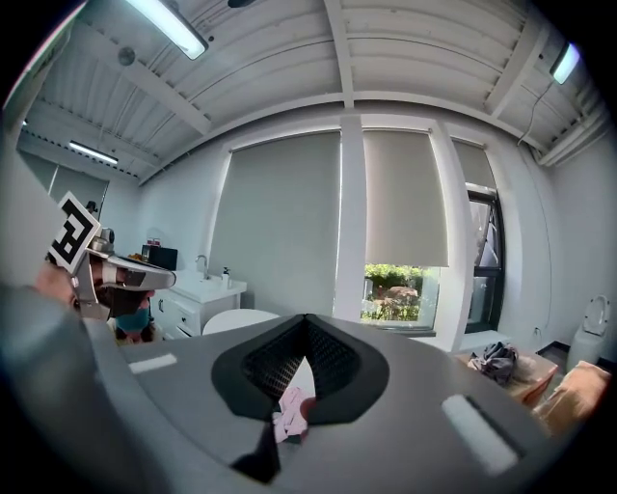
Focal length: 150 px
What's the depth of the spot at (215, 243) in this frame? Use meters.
Somewhere near 1.614 m.
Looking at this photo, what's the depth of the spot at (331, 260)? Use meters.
It's 1.245 m away.
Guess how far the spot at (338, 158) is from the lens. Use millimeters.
The spot at (338, 158) sits about 1331 mm away.
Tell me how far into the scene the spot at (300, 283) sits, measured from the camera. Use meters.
About 1.292 m.
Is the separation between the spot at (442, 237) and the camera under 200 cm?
Yes.
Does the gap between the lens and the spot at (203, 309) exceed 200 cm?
No.
